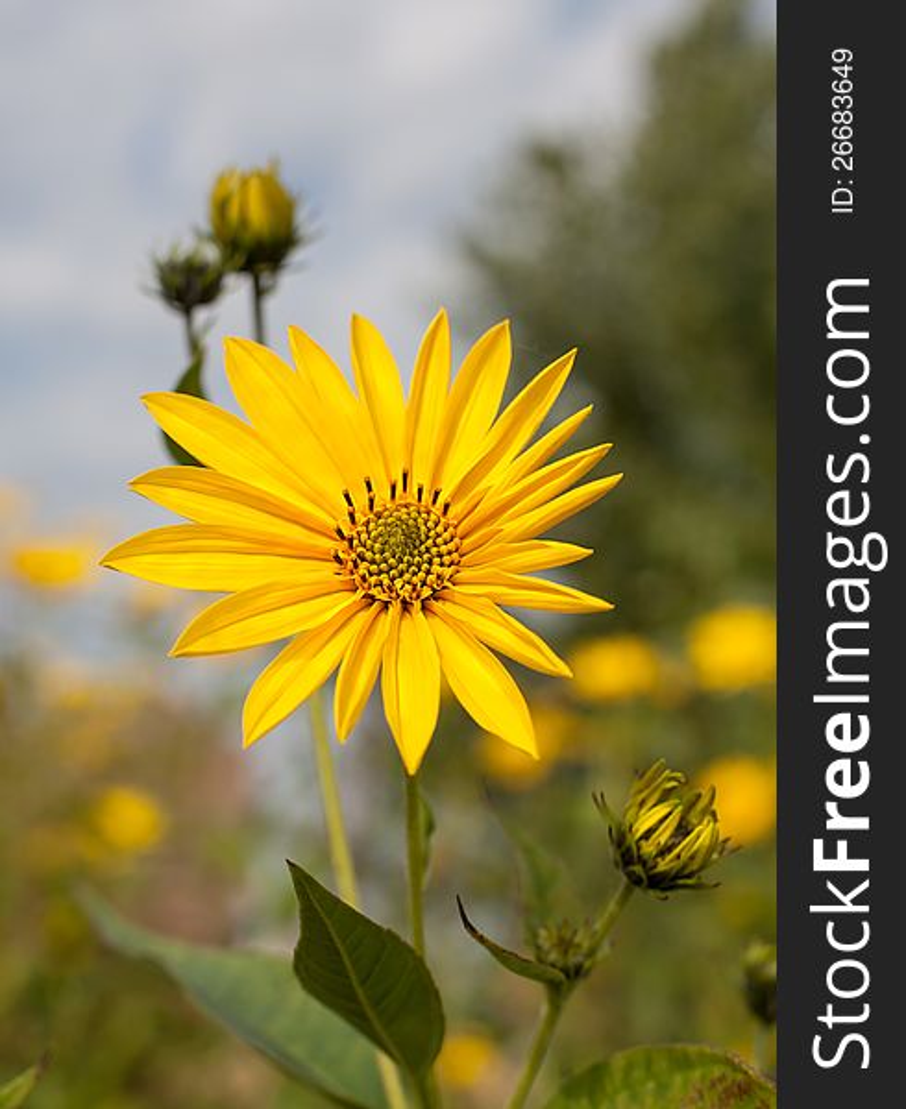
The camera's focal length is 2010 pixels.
| the green leaf near (668, 1082) depth (from camera) (centimetres) | 31 |
| the flower bud near (666, 832) ↔ the green stem near (563, 997) distance (centimetres) | 3 |
| range to the green stem near (563, 997) (centimetres) | 31 |
| the flower bud near (666, 832) distance to camera (centimetres) | 31 |
| distance from the green leaf near (668, 1082) to the yellow flower near (372, 527) (centimetres) | 10 |
